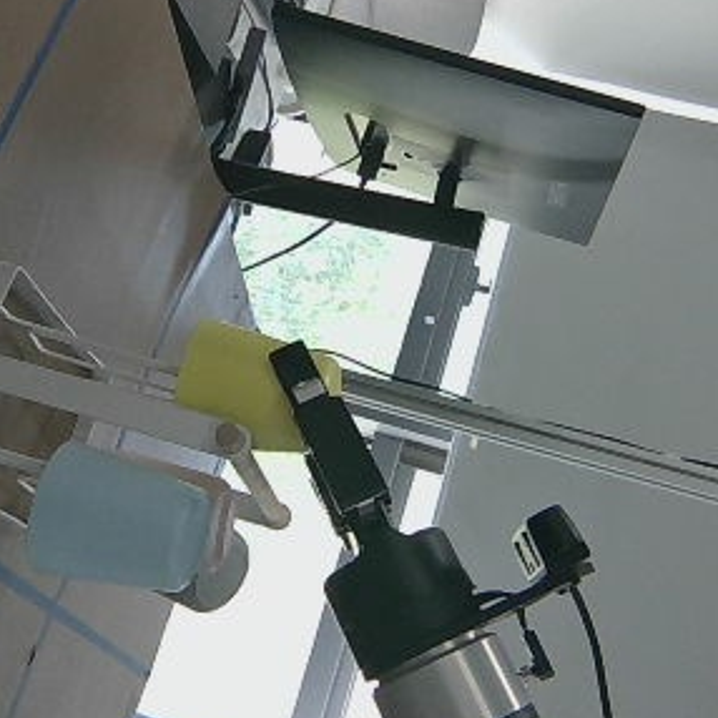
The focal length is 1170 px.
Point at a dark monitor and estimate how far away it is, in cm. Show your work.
Position in the image: (535, 144)
Edge pixels: (293, 82), (616, 176)
Size in the image = √((616 - 293)² + (176 - 82)²) = 336 px
Physical size ≈ 31.3 cm
Distance from the camera = focal length × physical size / size in the image = 1170 × 31.3 / 336 = 109.0 cm
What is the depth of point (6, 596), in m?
0.833
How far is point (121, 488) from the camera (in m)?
0.622
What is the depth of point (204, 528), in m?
0.640
